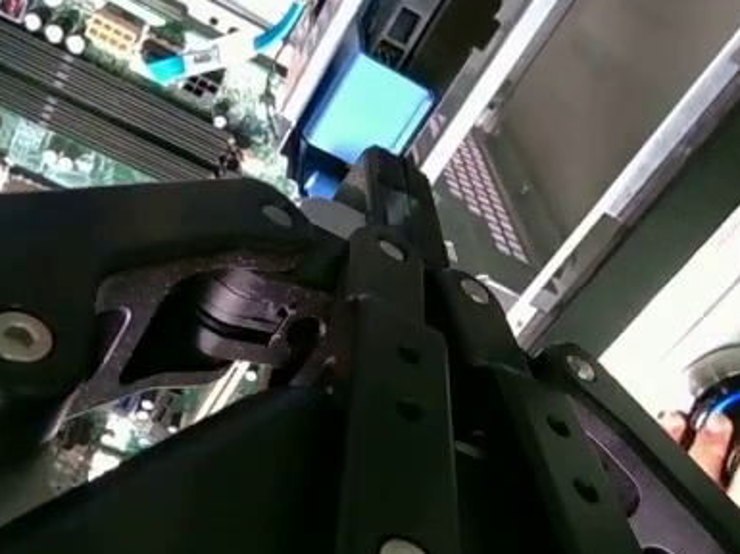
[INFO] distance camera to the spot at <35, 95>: 315 millimeters
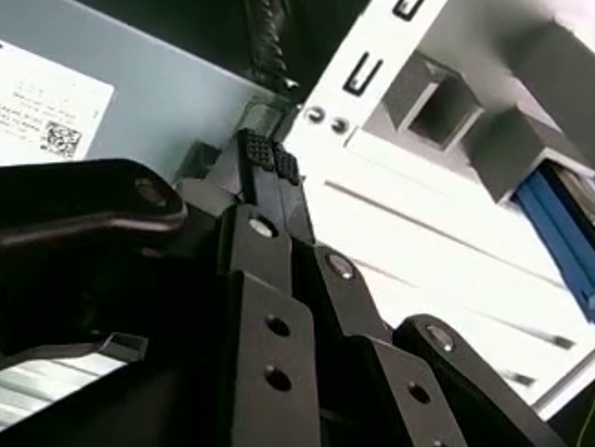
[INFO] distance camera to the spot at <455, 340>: 125 millimeters
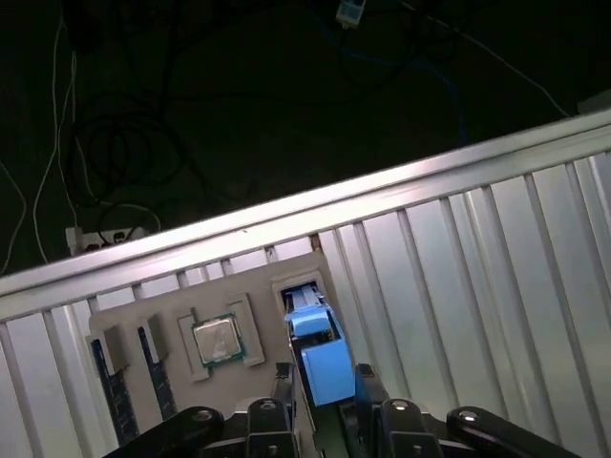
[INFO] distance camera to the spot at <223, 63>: 1149 millimeters
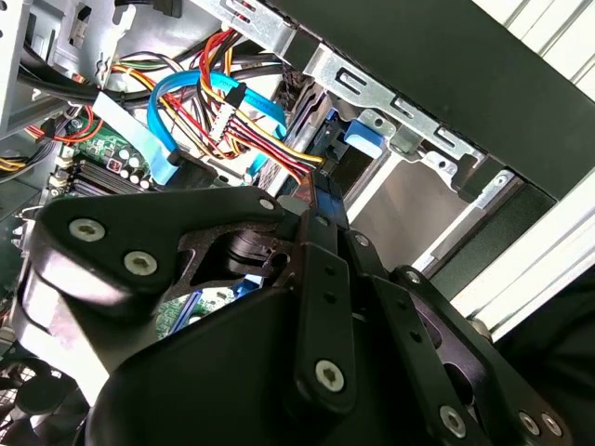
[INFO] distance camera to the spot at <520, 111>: 140 millimeters
